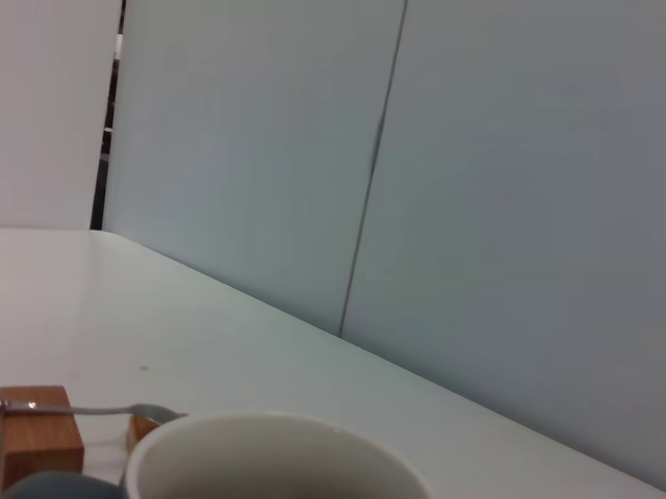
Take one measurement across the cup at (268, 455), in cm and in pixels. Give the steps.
Physical size: about 7.3 cm
Edge pixels: (131, 455), (395, 455)
Size in pixels = 395 - 131 = 264 px
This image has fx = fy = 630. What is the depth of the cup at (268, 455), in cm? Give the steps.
Distance from the camera = focal length * physical size / size in pixels = 630 * 7.3 / 264 = 17.4 cm
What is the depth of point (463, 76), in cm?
50.1
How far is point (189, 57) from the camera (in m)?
0.70
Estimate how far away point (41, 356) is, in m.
0.41
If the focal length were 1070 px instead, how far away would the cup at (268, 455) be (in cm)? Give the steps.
Distance from the camera = focal length * physical size / size in pixels = 1070 * 7.3 / 264 = 29.6 cm
